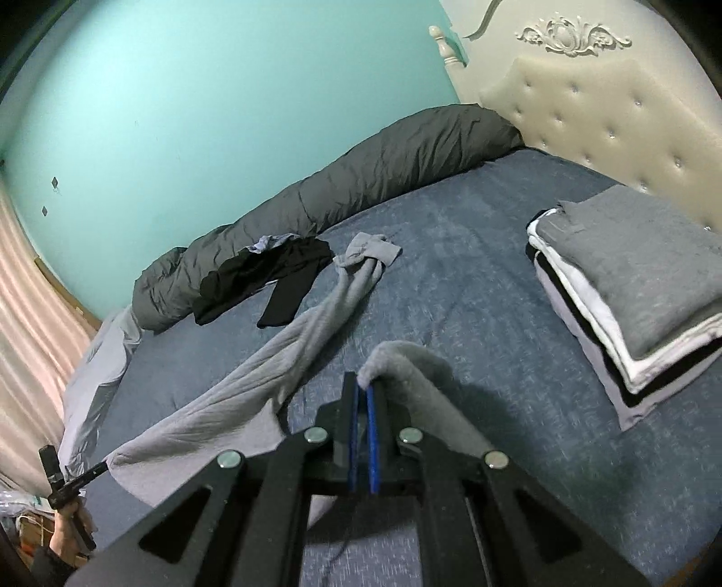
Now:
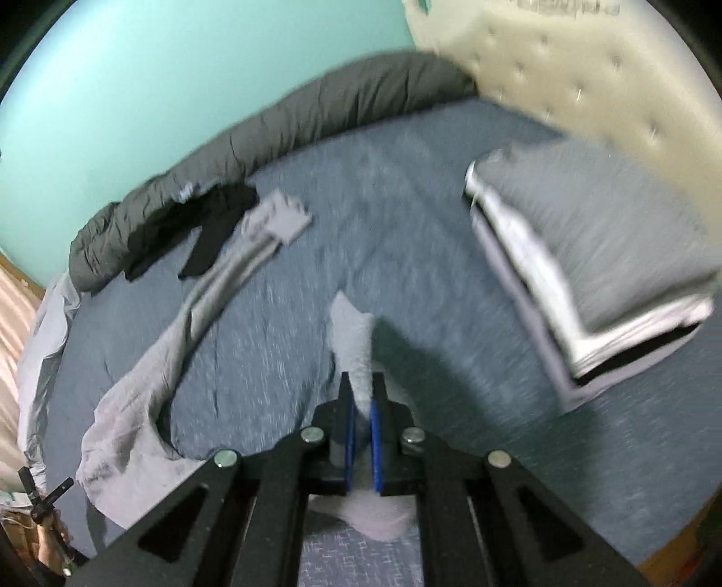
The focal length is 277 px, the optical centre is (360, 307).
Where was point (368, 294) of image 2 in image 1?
[452, 344]
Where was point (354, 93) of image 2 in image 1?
[415, 151]
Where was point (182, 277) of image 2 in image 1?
[260, 326]
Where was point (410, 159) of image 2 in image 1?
[474, 217]
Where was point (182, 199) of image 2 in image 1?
[257, 250]
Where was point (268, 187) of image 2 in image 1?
[342, 243]
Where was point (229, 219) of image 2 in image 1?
[305, 274]
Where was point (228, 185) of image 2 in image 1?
[302, 240]
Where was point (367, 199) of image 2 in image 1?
[440, 257]
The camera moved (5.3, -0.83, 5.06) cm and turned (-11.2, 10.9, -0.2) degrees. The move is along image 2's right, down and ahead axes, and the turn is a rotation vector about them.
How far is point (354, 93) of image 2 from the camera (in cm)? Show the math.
Same point in image 1: (415, 151)
Lens distortion: too large to triangulate
Depth by eye ≈ 62.4 cm
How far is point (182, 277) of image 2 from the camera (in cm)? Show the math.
Same point in image 1: (260, 326)
Lens distortion: too large to triangulate
Depth by eye ≈ 58.5 cm
